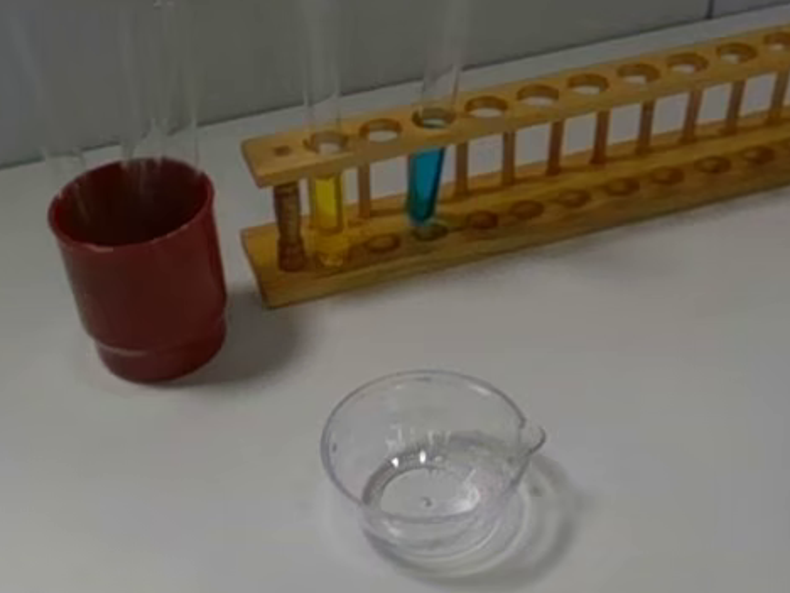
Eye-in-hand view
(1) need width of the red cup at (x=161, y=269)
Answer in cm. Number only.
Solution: 7.3
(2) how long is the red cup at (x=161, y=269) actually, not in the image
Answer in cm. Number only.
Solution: 11.0
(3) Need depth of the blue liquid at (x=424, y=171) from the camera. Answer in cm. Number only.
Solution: 57.5
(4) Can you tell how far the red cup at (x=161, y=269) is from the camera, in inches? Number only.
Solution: 19.9
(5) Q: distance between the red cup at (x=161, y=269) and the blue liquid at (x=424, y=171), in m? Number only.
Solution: 0.159
